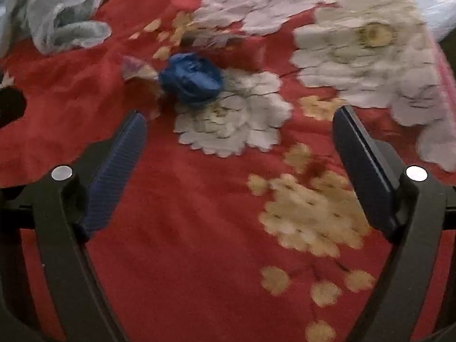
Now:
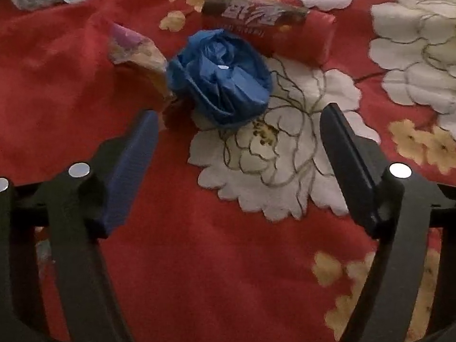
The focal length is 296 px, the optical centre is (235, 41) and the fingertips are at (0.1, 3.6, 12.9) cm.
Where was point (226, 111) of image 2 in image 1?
[192, 94]
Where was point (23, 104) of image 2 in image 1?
[56, 114]
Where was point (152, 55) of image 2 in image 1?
[149, 71]
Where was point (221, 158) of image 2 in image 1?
[193, 127]
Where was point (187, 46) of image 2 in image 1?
[169, 62]
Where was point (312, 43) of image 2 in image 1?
[249, 57]
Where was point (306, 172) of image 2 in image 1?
[244, 129]
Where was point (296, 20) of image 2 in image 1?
[236, 42]
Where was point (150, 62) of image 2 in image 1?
[148, 75]
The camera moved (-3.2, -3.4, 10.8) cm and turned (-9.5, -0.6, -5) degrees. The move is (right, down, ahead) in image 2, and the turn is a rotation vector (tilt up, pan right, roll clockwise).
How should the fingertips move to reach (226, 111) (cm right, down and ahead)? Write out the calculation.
In image 1: (192, 94)
Lens distortion: small
Without the rotation = (192, 94) rotated by (9.5, 0.6, 5) degrees = (194, 41)
Parallax in y = 41 - 111 = -70 px
Pixels from centre = 41 - 41 = 0 px
Depth = (focal length * move down - pixels from centre * move ahead) / parallax = (296 * (-3.4) - 0 * 10.8) / (-70) = (-1006.4 - 0) / (-70) = -1006.4 / (-70) = 14.4 cm
Right of the camera = (x - centre x) * depth / focal length = (226 - 235) * 14.4 / 296 = -0.4 cm
Down from the camera = (y - centre y) * depth / focal length = (111 - 41) * 14.4 / 296 = 3.4 cm
From the fingertips = (right, down, depth) - fingertips = (-0.4, 3.4, 14.4) - (0.1, 3.6, 12.9) = (-0.5, -0.2, 1.5) cm
Between the fingers? maybe
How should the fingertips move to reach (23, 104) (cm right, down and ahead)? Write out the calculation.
In image 1: (56, 114)
Lens distortion: noticeable, but triangulation still works here
Without the rotation = (56, 114) rotated by (9.5, 0.6, 5) degrees = (61, 48)
Parallax in y = 48 - 104 = -56 px
Pixels from centre = 48 - 41 = 7 px
Depth = (focal length * move down - pixels from centre * move ahead) / parallax = (296 * (-3.4) - 7 * 10.8) / (-56) = (-1006.4 - 75.6) / (-56) = -1082 / (-56) = 19.3 cm
Right of the camera ≈ -17.5 cm
Down from the camera ≈ 5.2 cm
From the fingertips = (right, down, depth) - fingertips = (-17.5, 5.2, 19.3) - (0.1, 3.6, 12.9) = (-17.6, 1.6, 6.4) cm
Between the fingers? no
